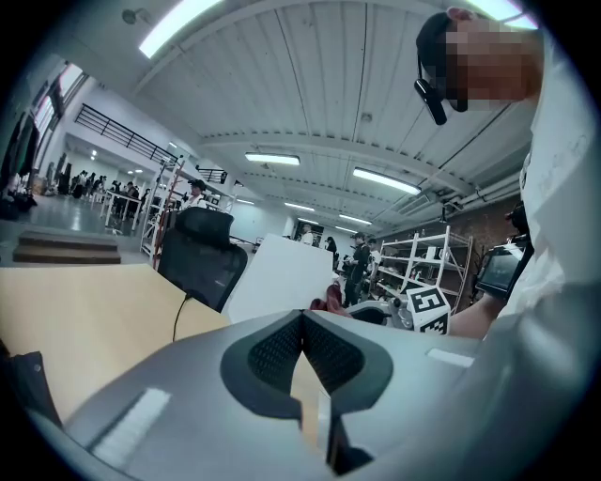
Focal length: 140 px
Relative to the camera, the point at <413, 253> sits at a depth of 2.59 m.
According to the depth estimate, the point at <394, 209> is 3.59 m from the camera.
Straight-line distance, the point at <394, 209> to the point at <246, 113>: 4.20 m.
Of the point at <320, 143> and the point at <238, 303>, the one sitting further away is the point at <320, 143>.
